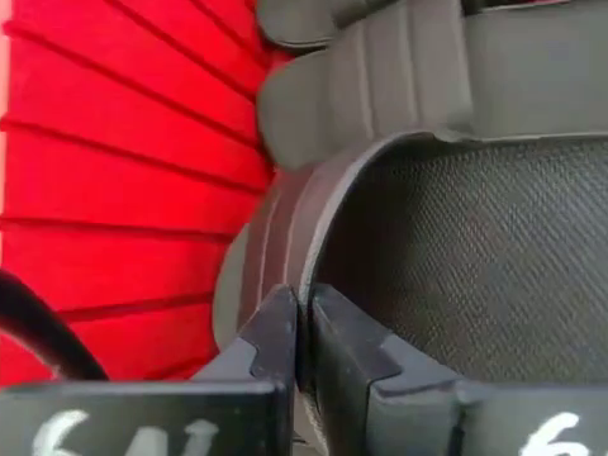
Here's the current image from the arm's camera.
The camera's distance to the surface at (431,185) comes out to 146 millimeters.
The surface at (155,107) is at a depth of 186 millimeters.
Compared with the surface at (416,162), the surface at (233,122) is farther from the lens by 101 millimeters.
